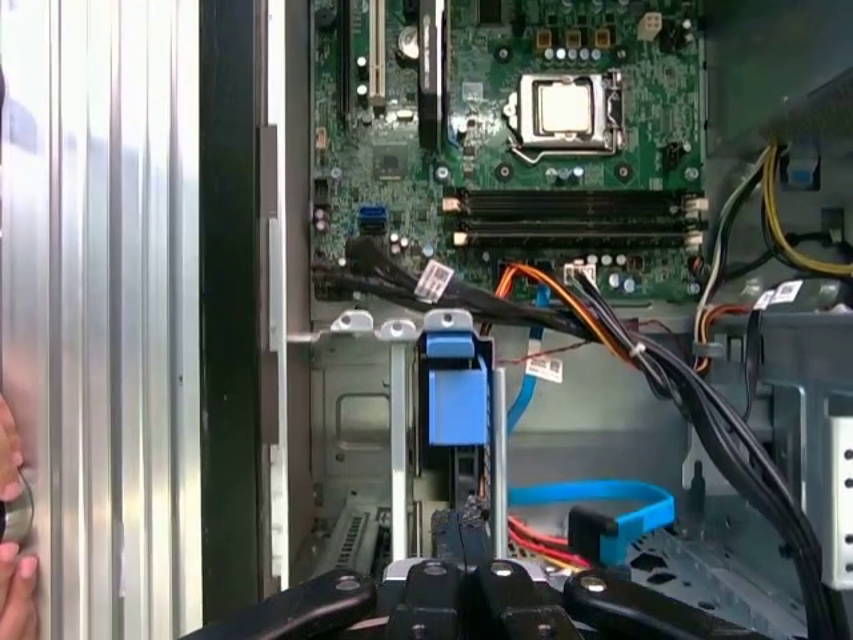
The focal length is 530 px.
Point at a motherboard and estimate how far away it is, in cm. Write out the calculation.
Position in the image: (493, 134)
Edges: (313, 152), (701, 152)
Apparent size = 701 - 313 = 388 px
Physical size ≈ 24.4 cm
Distance from the camera = focal length * physical size / apparent size = 530 * 24.4 / 388 = 33.3 cm
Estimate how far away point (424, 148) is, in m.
0.328
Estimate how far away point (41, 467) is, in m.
0.344
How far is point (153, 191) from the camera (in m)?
0.345
